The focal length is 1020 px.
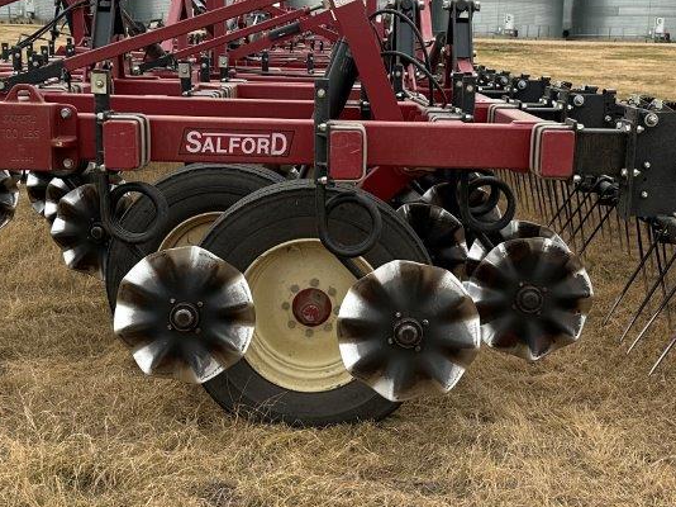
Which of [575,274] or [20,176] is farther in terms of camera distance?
[20,176]

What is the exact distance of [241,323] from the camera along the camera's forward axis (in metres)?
3.24

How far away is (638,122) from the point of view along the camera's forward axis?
347cm

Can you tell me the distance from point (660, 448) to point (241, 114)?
2.34m

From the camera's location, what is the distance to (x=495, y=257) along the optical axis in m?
3.69

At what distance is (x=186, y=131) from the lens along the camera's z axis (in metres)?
3.53

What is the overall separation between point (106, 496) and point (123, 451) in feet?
0.98

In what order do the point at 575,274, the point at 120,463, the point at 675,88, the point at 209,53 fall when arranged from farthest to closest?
the point at 675,88 → the point at 209,53 → the point at 575,274 → the point at 120,463

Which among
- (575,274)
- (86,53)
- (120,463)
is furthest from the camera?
(86,53)

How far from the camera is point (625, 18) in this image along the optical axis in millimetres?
41781

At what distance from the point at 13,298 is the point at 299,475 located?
8.16 feet

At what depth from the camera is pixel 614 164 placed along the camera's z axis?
350 cm

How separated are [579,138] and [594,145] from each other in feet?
0.22

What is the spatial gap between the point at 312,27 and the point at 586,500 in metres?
4.02

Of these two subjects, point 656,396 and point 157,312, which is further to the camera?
point 656,396

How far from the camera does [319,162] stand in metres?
3.30

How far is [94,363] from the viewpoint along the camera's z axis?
4.06 m

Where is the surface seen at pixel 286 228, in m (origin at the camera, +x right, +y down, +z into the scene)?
(-0.17, -0.08, 3.37)

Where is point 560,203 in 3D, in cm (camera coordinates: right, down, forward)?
(162, -36, 731)

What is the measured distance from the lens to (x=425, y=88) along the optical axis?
7.85 metres

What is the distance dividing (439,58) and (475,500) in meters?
4.62

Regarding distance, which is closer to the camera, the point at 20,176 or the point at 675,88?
the point at 20,176

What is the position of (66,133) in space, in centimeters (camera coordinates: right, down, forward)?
(-93, -41, 355)
